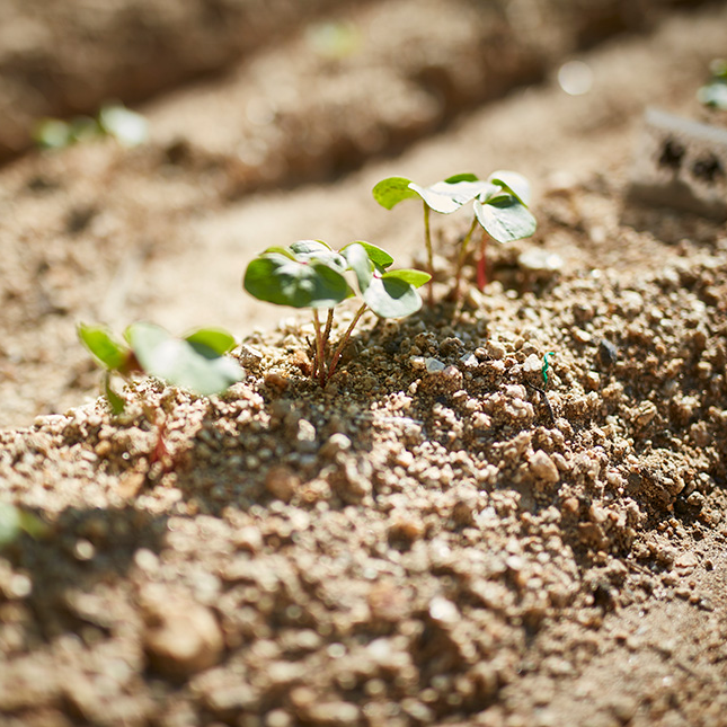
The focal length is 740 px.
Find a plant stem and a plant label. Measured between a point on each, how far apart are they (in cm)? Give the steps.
Plant stem: pixel (428, 254), depth ~ 33.6 cm
Plant label: pixel (686, 165), depth ~ 39.0 cm
Difference in the image plane ~ 15.5 cm
Depth difference = 39.0 - 33.6 = 5.4 cm
Straight-line distance = sqrt(difference in the image plane**2 + depth difference**2) = sqrt(15.5**2 + 5.4**2) = 16.4 cm
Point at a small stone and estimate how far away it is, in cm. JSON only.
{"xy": [179, 634], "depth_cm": 22.6}
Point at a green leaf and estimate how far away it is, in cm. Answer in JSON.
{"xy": [183, 360], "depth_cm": 24.7}
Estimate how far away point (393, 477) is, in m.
0.277
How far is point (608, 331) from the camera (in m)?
0.335
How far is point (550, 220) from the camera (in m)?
0.401
